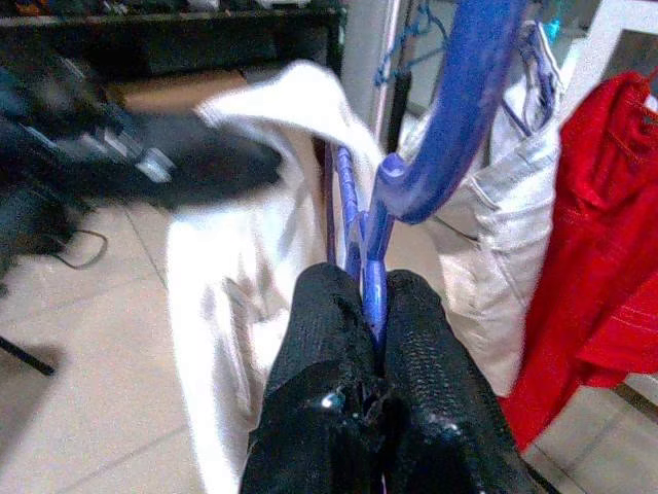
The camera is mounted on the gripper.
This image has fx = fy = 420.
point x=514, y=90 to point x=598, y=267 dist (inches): 10.4
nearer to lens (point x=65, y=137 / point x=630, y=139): point x=65, y=137
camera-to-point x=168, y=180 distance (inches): 5.2
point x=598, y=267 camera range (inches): 19.2
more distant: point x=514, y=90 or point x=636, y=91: point x=514, y=90
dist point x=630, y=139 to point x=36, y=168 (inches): 22.1
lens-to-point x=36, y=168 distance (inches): 4.9
